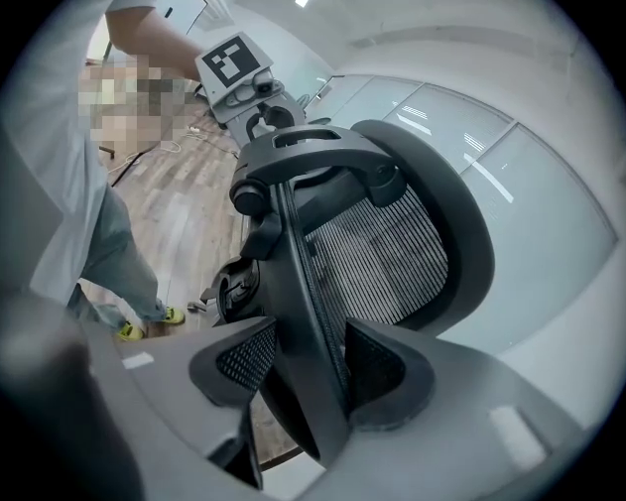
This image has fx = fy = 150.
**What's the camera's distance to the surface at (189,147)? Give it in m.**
1.296

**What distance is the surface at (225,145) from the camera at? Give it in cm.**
182.5

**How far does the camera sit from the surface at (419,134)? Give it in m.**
0.940

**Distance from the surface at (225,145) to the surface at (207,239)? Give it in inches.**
71.8

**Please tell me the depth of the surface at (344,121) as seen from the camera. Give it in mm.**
1688

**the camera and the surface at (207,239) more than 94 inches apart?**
Nope

